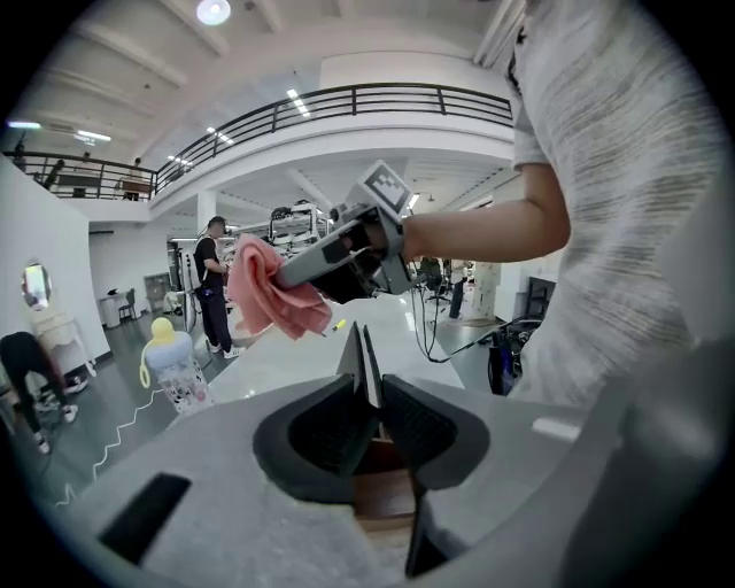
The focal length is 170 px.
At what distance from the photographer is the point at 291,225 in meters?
2.28

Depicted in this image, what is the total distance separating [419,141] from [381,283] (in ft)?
8.41

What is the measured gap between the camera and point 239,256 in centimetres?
13.7

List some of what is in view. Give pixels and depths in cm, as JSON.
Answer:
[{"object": "cloth", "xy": [277, 293], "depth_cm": 14.6}]

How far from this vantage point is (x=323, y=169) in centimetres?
279.9

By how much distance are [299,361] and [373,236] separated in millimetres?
474

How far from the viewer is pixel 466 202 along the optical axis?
4207mm

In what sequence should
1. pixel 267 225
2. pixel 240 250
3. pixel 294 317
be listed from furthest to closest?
1. pixel 267 225
2. pixel 294 317
3. pixel 240 250

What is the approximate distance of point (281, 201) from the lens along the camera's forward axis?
4.27 metres

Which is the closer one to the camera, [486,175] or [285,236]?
[285,236]

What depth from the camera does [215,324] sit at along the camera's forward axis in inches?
61.56

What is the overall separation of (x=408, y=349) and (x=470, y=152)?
273.3cm

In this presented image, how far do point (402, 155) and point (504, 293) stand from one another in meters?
2.62

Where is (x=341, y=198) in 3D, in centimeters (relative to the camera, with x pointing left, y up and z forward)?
(71.4, 252.3, 446.6)

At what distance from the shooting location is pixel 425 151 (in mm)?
1876

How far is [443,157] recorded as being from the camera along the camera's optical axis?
2.02 m

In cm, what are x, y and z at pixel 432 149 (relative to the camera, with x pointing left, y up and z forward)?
(-85.8, 183.6, 184.5)

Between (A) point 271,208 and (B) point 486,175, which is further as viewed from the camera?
(A) point 271,208
